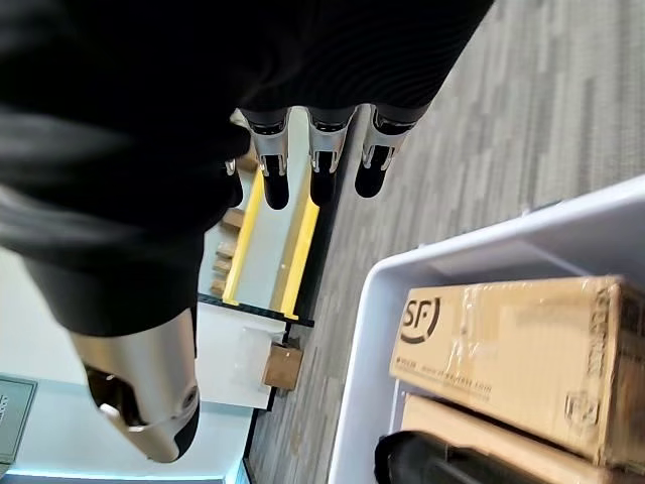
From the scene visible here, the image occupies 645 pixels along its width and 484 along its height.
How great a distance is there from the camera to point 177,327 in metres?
0.069

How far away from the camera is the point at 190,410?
0.086 metres

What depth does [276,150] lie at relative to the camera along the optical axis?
0.147 m

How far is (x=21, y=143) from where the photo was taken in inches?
1.78

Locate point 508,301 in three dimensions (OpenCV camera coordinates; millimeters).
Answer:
(202, 45, 320)

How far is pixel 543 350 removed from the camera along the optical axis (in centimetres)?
27.6

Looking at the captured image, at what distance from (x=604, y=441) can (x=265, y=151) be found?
11.56 inches

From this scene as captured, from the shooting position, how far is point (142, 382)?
0.229ft

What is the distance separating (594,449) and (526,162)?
0.962 metres

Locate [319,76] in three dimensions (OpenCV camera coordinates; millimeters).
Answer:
(3, -42, 74)

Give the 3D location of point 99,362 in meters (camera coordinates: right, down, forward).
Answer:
(-0.042, 0.021, 0.065)

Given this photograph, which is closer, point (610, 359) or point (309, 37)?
point (309, 37)

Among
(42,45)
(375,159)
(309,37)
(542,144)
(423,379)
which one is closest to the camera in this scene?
(42,45)

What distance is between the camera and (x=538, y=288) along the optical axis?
11.56 inches

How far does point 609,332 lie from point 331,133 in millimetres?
256

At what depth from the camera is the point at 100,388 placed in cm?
6.9

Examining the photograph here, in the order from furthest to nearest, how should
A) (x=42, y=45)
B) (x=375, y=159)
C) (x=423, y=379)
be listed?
(x=423, y=379) → (x=375, y=159) → (x=42, y=45)

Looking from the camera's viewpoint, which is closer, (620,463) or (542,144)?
(620,463)

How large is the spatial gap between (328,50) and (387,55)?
13mm

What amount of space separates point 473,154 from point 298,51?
1301mm

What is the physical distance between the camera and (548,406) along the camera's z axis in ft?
0.851

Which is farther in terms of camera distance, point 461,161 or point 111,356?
point 461,161

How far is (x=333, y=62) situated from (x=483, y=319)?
348 mm
